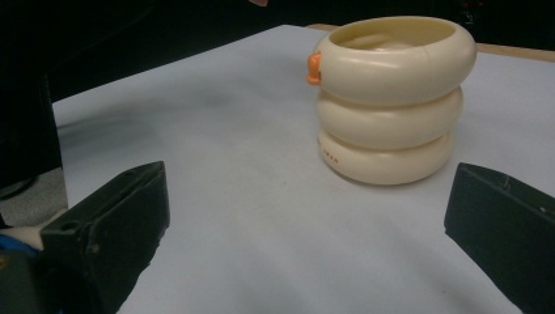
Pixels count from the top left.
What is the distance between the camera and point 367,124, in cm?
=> 18.3 centimetres
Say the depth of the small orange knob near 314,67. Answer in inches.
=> 7.4 inches
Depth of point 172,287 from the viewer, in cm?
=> 17.4 centimetres
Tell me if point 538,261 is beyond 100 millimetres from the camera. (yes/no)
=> no
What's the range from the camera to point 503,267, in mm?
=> 72 millimetres
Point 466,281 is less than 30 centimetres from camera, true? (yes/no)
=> yes
